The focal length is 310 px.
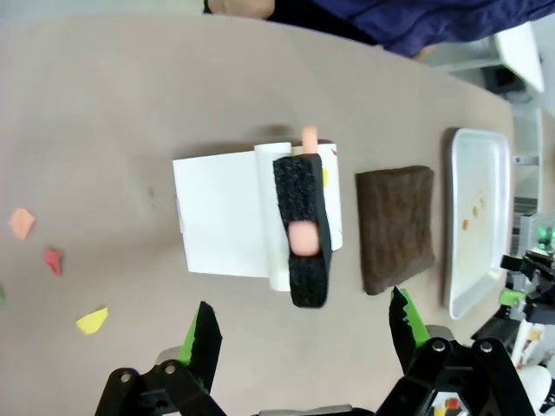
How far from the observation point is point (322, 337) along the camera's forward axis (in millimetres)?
383

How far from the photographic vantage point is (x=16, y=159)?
185 mm

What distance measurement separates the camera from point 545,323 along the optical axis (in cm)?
28.2

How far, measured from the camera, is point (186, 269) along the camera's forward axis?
28.0 centimetres

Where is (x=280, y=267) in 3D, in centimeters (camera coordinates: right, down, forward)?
(-0.2, 3.1, 22.6)

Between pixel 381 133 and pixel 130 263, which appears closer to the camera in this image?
pixel 130 263

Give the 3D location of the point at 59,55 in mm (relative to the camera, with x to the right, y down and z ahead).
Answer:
(-190, -143, 188)

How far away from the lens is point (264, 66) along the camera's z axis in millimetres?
291

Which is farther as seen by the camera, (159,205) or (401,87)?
(401,87)

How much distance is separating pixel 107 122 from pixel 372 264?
0.343 meters

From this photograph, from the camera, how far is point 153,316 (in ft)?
0.874

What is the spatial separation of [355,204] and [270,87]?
0.572 ft

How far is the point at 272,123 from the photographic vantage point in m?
0.306

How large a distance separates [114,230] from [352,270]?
11.12 inches

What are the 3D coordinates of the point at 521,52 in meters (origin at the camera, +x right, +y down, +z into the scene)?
(0.884, -0.639, 0.794)

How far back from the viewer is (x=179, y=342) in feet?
0.929

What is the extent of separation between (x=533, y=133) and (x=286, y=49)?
12.151 feet

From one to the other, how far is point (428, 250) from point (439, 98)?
0.846 feet

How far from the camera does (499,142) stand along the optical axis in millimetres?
595

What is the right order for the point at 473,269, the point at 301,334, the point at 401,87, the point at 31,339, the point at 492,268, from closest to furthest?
the point at 31,339
the point at 301,334
the point at 401,87
the point at 473,269
the point at 492,268

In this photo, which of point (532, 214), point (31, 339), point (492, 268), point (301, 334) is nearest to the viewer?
point (31, 339)

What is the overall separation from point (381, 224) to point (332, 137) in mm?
134

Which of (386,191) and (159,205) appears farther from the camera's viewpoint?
(386,191)
